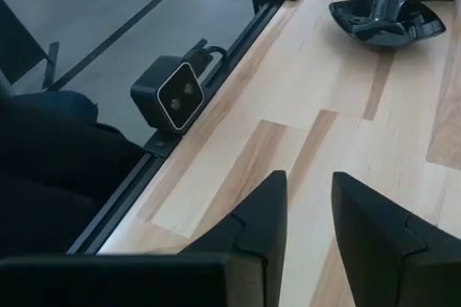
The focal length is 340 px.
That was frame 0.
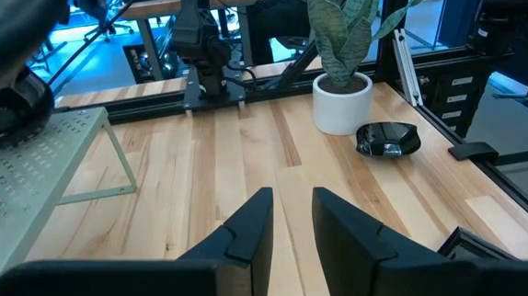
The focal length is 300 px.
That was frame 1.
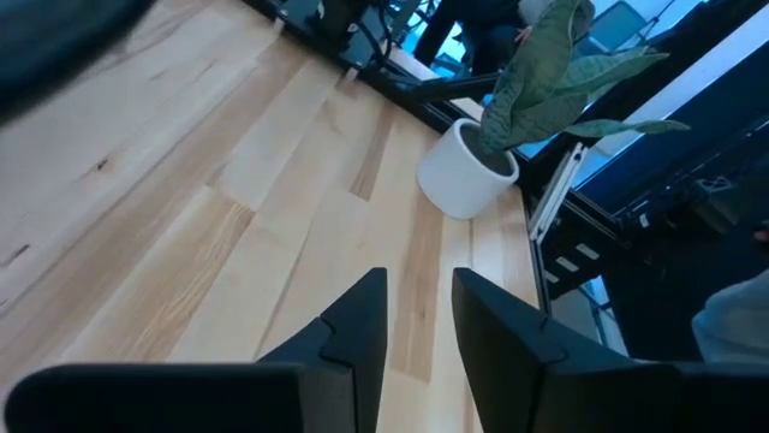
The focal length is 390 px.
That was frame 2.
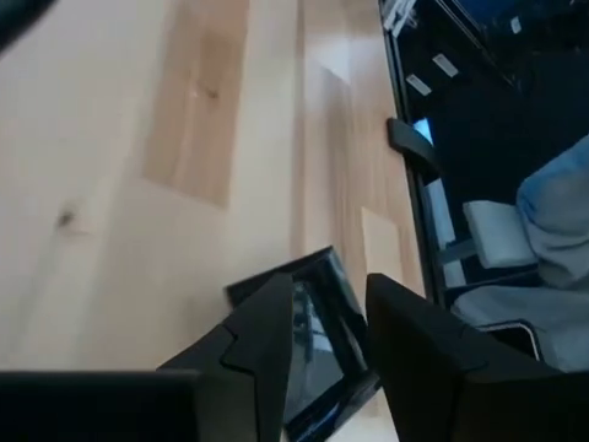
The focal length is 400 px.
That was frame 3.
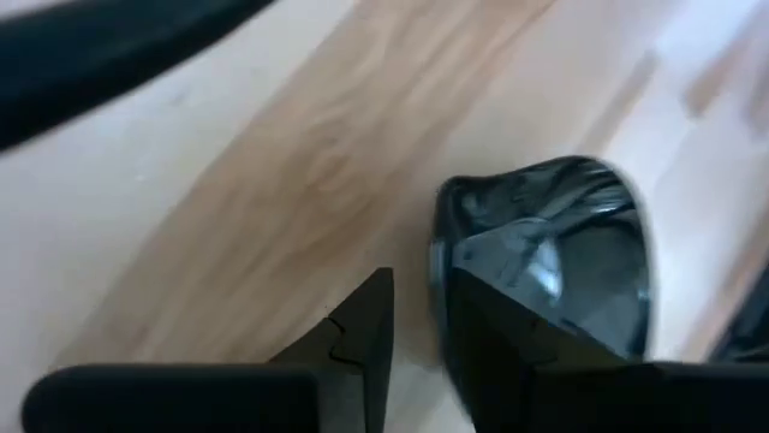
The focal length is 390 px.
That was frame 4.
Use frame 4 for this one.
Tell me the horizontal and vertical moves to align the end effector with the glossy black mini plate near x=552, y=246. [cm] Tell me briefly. It needs 3.9 cm to the right and 0.9 cm up.
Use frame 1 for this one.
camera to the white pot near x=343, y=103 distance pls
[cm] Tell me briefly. The camera is 45.8 cm from the white pot near x=343, y=103.
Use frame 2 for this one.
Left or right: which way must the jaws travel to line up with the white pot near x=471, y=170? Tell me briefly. I'm going with right.
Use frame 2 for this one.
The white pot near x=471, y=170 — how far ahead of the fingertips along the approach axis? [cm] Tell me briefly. About 30.6 cm along the axis.
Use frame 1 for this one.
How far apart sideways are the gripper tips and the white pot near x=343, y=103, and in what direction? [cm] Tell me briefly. Probably 10.7 cm to the right.
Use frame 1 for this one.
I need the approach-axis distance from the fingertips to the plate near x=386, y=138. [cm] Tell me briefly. 31.2 cm in the pointing direction.
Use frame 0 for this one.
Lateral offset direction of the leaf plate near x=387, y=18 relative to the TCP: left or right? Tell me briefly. Right, that's it.
